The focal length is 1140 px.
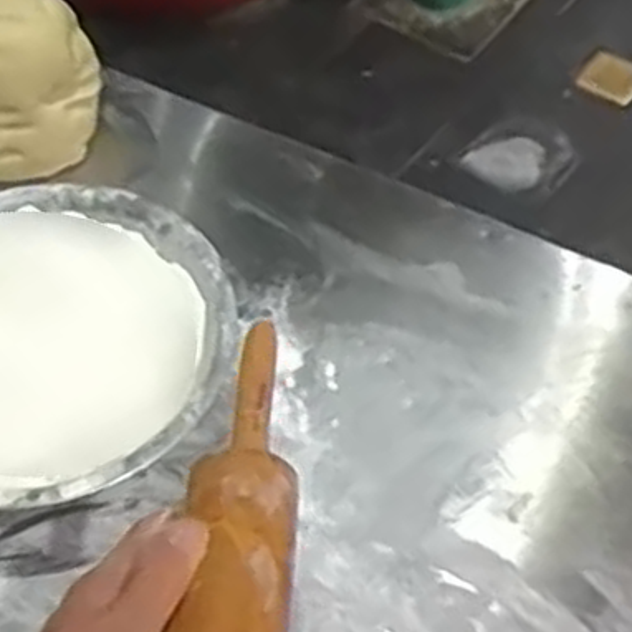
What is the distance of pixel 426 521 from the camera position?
0.819 metres

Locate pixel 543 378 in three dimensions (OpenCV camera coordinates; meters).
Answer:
(0.176, 0.048, 0.883)

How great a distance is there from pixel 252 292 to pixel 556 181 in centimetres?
127.3

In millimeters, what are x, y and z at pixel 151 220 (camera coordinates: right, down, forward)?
(-132, -76, 908)

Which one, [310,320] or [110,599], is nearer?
[110,599]

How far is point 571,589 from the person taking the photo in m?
0.788

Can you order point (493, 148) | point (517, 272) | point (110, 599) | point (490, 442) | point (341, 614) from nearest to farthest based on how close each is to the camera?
1. point (110, 599)
2. point (341, 614)
3. point (490, 442)
4. point (517, 272)
5. point (493, 148)

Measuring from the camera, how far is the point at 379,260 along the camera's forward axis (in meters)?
0.972

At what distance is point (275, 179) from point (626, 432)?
38.8 cm

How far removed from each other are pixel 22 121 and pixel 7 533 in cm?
35.8

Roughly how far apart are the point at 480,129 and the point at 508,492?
140.6 centimetres

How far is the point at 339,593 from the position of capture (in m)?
0.791

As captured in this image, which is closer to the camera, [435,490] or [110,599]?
[110,599]

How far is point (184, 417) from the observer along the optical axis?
787 mm

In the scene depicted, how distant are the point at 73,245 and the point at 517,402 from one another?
38.2 centimetres

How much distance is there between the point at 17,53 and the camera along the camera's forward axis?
934 mm

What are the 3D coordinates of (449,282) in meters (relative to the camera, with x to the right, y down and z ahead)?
(0.112, -0.029, 0.956)

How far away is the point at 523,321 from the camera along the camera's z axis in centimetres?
92.8

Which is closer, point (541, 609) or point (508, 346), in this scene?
point (541, 609)

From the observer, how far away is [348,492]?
32.93 inches

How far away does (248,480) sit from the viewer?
52.0 cm

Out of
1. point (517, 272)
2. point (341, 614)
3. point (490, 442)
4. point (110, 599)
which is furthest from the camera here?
point (517, 272)

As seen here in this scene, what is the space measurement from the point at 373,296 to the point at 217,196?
7.90 inches
